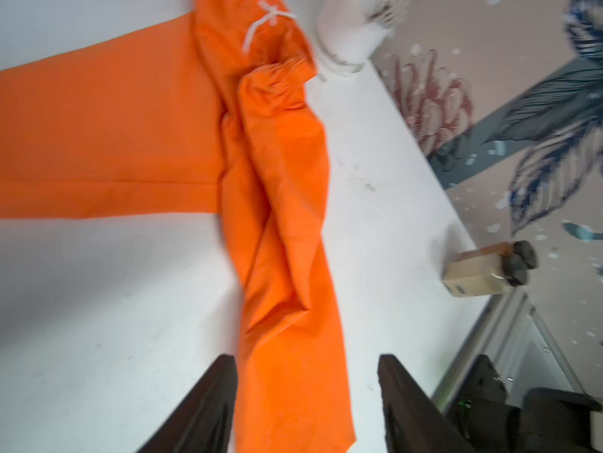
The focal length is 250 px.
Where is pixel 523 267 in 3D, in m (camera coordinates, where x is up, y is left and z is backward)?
(-0.054, -0.315, -0.347)

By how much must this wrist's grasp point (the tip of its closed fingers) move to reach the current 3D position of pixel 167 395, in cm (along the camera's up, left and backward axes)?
(-8.6, 11.8, -12.9)

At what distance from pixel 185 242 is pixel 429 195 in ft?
1.409

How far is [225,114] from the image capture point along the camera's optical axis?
302mm

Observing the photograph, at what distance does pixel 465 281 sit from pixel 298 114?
13.68 inches

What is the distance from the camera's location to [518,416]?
0.296m

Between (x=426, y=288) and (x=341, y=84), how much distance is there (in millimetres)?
367

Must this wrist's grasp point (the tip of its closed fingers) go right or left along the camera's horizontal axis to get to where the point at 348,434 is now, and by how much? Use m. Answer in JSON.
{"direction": "right", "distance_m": 0.048}

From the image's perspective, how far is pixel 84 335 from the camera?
0.213m

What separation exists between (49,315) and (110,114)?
181 millimetres

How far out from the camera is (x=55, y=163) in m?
0.234

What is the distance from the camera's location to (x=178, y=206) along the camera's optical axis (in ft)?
0.898

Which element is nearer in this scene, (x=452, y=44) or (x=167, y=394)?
(x=167, y=394)

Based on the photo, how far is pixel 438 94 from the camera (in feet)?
1.681

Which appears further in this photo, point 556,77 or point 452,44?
point 452,44

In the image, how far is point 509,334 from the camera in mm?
459

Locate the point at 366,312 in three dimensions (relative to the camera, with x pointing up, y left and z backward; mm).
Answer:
(-108, -88, -339)

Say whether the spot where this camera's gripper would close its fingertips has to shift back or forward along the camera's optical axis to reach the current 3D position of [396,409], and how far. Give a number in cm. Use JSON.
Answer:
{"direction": "back", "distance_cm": 2.0}

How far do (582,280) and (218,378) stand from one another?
65.5 cm

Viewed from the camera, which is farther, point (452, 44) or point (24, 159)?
point (452, 44)

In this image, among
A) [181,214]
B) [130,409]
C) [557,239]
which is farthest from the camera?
[557,239]

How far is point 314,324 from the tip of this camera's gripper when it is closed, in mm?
209

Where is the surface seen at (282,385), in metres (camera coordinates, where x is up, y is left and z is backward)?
(-0.154, 0.019, -0.265)

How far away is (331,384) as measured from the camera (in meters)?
0.285

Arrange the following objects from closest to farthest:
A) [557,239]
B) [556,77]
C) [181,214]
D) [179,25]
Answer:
[181,214]
[179,25]
[556,77]
[557,239]

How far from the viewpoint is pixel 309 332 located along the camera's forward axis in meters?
0.292

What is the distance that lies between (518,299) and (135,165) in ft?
2.264
